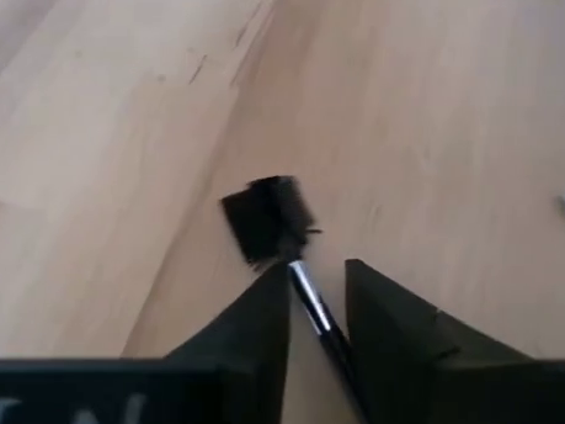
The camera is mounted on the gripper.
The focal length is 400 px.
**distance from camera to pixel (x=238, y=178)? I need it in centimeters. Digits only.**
10.9

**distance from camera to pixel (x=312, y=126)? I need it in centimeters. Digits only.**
11.1

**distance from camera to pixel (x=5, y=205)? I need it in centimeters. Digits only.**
11.6

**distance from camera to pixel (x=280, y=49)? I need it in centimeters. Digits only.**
12.3

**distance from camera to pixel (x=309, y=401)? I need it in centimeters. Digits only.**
8.7

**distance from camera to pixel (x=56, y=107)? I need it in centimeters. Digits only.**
12.8

